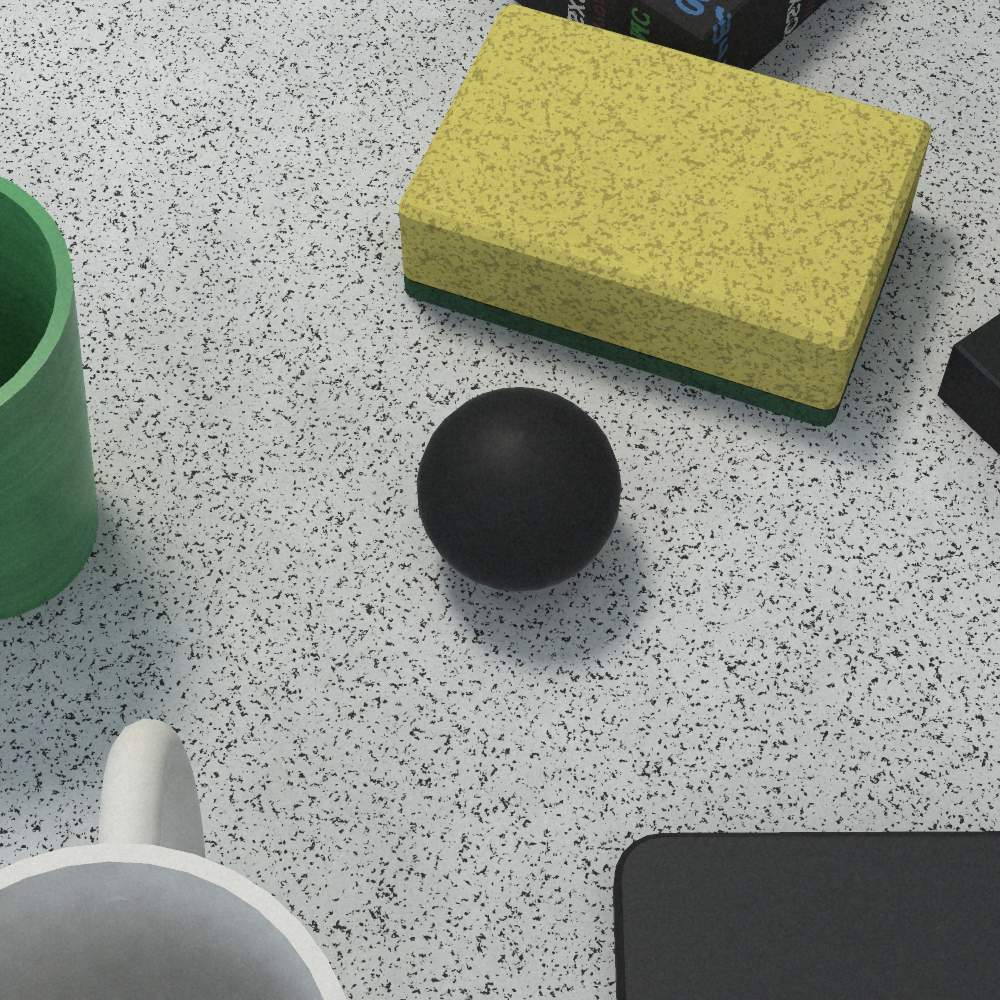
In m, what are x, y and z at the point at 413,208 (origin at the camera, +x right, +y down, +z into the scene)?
(-0.019, -0.064, 0.459)

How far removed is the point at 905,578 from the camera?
0.448 metres

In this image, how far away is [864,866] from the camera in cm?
40.6

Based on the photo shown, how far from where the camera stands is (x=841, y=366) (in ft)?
1.465

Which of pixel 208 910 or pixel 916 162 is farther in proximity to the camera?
pixel 916 162

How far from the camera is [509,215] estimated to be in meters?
0.457

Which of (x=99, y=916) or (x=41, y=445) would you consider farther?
(x=41, y=445)

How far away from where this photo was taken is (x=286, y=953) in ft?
1.035

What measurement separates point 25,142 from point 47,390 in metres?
0.150

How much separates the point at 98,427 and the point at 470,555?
101mm

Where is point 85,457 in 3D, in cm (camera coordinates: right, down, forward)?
(-8.4, -0.9, 42.3)

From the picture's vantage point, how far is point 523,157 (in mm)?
465

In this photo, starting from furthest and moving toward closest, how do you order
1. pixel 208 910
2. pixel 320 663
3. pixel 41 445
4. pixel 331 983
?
pixel 320 663
pixel 41 445
pixel 208 910
pixel 331 983

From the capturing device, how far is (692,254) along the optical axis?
45.1cm

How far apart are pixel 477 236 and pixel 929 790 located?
15.3 cm

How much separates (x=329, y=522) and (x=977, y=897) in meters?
0.158

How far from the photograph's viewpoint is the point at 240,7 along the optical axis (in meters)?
0.534

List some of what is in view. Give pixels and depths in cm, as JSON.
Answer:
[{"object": "sponge", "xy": [663, 211], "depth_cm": 45.7}]
